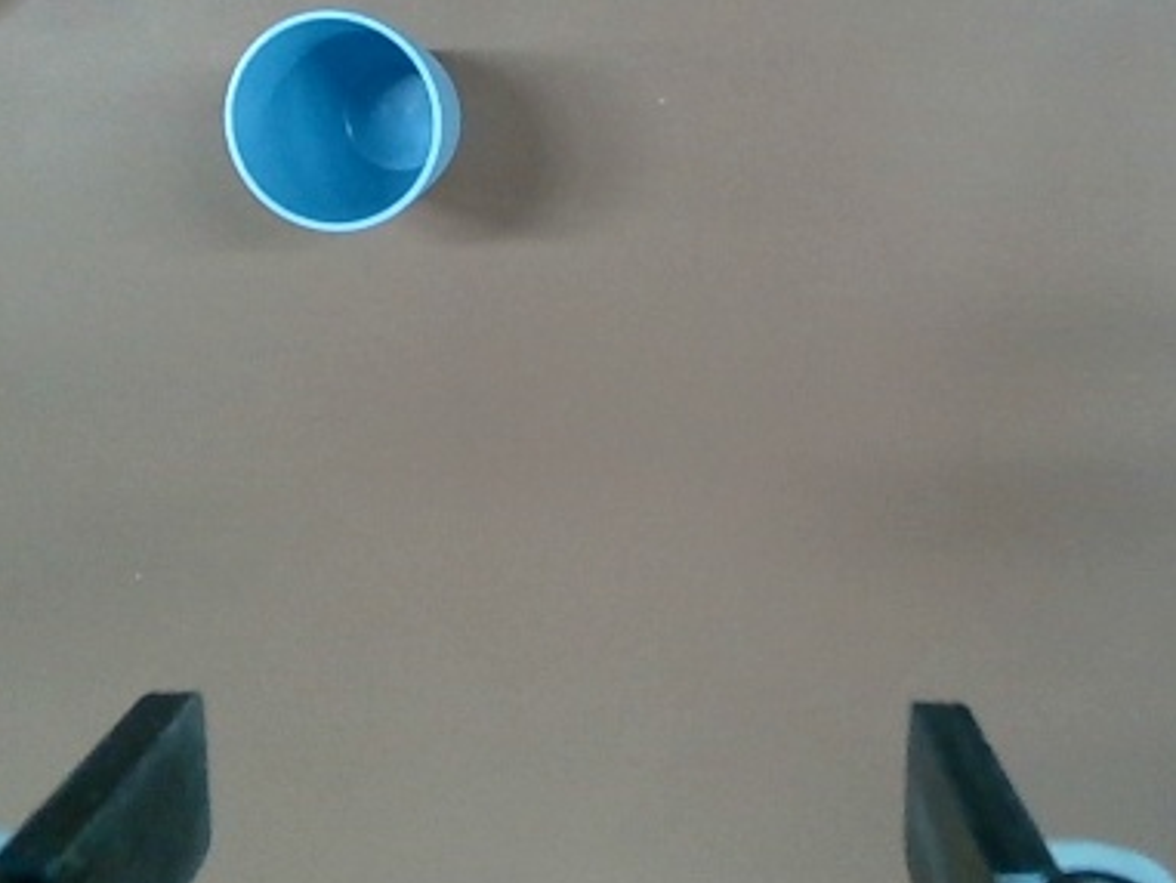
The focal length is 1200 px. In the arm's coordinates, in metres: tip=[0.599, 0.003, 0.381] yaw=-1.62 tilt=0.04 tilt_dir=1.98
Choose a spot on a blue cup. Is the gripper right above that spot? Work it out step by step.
Blue cup: at (341, 106)
Where the gripper would land: (644, 313)
Error right in the image ≈ -0.132 m
Error up in the image ≈ 0.095 m
Image right, in the arm's axes = (cos(yaw), sin(yaw)) = (cos(-1.62), sin(-1.62)) = (-0.049, -0.999)
Image up, in the arm's axes = (-sin(yaw), cos(yaw)) = (0.999, -0.049)
Move = error right × image right + error up × image up = -0.132 × (-0.049, -0.999) + 0.095 × (0.999, -0.049) = (0.101, 0.127) m
Goal = tip + move = (0.599, 0.003) + (0.101, 0.127) = (0.700, 0.130) m
Distance to move = √(0.101² + 0.127²) = 0.162 m
Lined up (within 0.02 m)? 0.162 ≥ 0.02, so no
